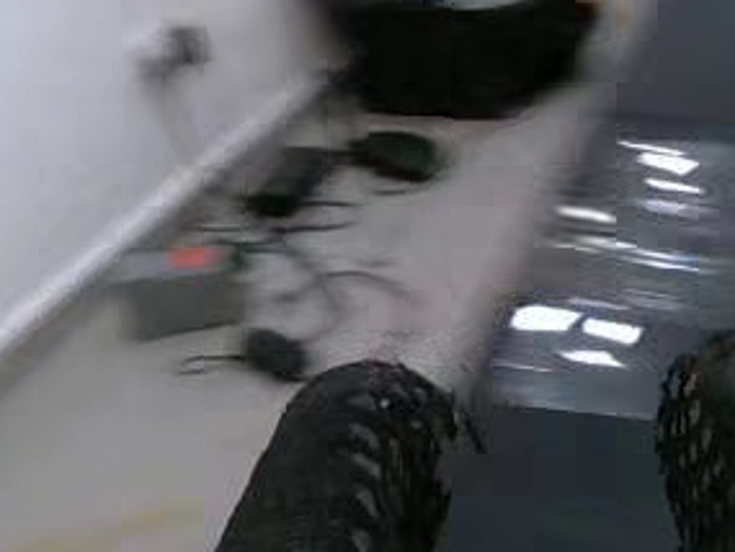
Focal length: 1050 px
Is the point at (x=599, y=140) farther from the camera than the point at (x=372, y=395), or is it the other way around?
The point at (x=599, y=140) is more distant.
Taking the point at (x=731, y=398) as the reference, how far behind it is the point at (x=622, y=266) in depth, in centimeters?
Roughly 21.8 cm.
At what distance from the camera does the point at (x=689, y=266) appear, in centimeters?
I'd say 29.2 cm.
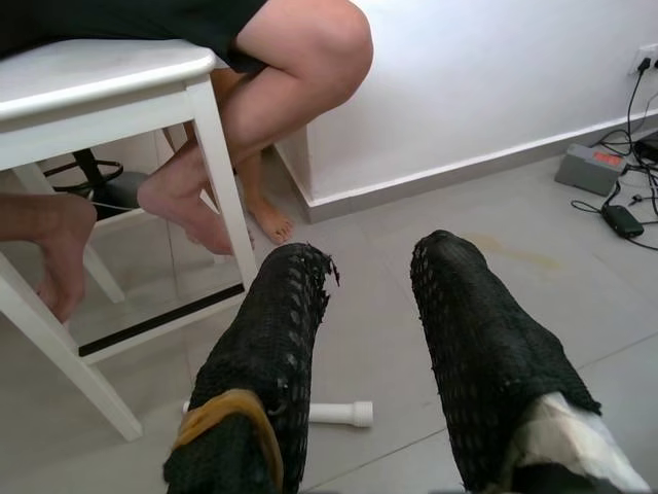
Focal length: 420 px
Is the point at (x=200, y=15) farther from the camera than the point at (x=550, y=434), or is it the other way around?
The point at (x=200, y=15) is more distant.
Taking the point at (x=103, y=90) as the reference, how far behind it is the point at (x=45, y=280) in depth, in centimeters?
Roughly 23.8 cm.
At what distance from the camera does the point at (x=39, y=61) appear, in centimeters?
I'd say 47.7 cm.
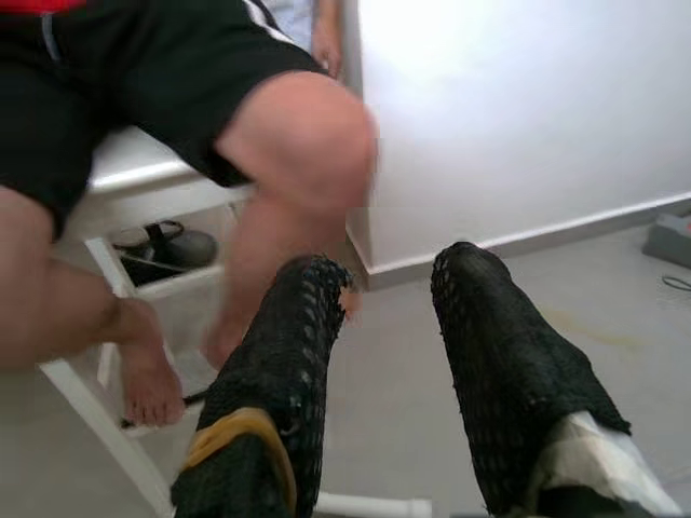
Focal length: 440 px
Is the point at (x=129, y=377) farther from the camera than the point at (x=34, y=245), or is it the other way around?
The point at (x=129, y=377) is more distant.
Taking the point at (x=349, y=189) as the reference, how far behind it is the point at (x=165, y=399) in depth, in centimeters?
Roughly 28.2 cm.
At what distance from the camera does the point at (x=56, y=177) appear, in centimeters?
I'd say 40.5 cm.
